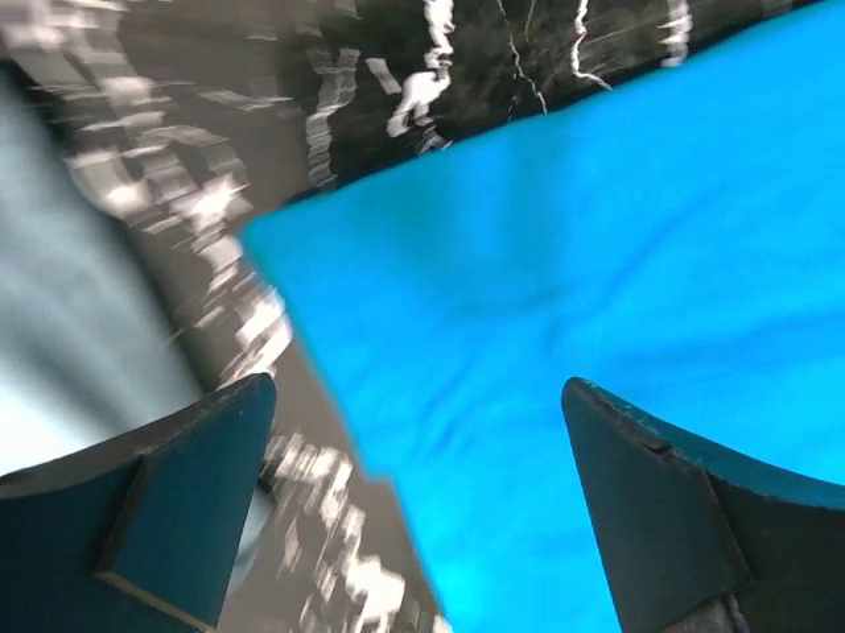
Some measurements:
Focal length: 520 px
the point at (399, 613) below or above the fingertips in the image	below
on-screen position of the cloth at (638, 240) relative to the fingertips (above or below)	above
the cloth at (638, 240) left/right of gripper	right
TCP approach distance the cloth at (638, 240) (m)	0.051
